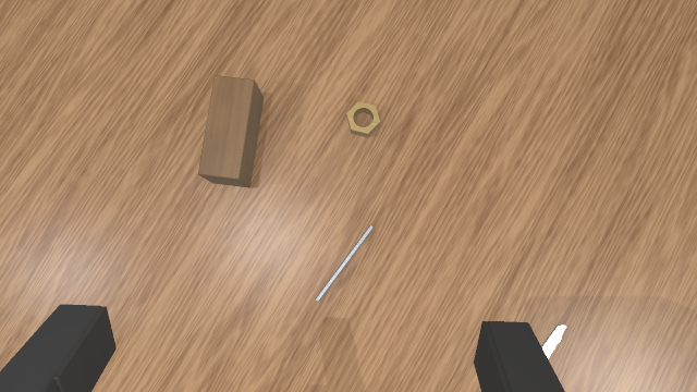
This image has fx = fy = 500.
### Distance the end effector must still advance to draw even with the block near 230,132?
Roughly 0.193 meters.

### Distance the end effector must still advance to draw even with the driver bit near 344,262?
Roughly 0.173 meters.

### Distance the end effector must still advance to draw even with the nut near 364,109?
Roughly 0.227 meters.

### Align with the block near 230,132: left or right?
Left, I think.

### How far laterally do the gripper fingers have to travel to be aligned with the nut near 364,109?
Looks like 0.019 meters right.

